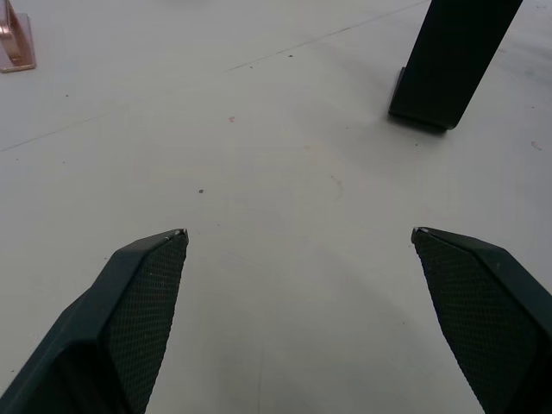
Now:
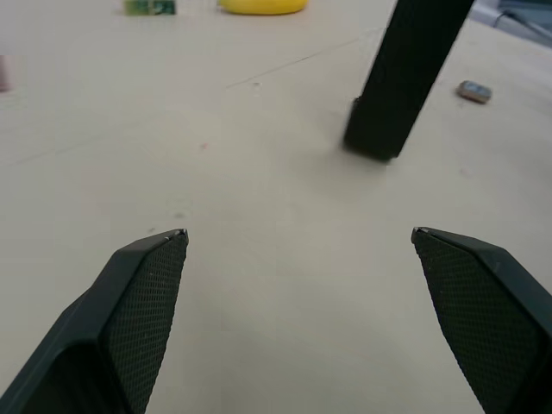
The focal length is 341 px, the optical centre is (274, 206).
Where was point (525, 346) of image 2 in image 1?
on the gripper
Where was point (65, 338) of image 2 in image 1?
on the gripper
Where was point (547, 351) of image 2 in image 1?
on the gripper
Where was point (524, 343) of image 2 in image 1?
on the gripper
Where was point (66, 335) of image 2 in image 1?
on the gripper
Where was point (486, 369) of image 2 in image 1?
on the gripper
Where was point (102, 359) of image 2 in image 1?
on the gripper
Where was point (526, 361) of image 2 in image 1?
on the gripper
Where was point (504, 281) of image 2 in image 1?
on the gripper
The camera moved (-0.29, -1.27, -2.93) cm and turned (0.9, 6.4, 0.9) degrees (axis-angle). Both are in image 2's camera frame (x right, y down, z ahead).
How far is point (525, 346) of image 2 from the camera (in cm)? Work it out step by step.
In image 1: it moves with the camera, so can't triangulate
Depth ≈ 6.0 cm
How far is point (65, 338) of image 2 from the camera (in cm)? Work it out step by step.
In image 1: it moves with the camera, so can't triangulate
Depth ≈ 5.6 cm
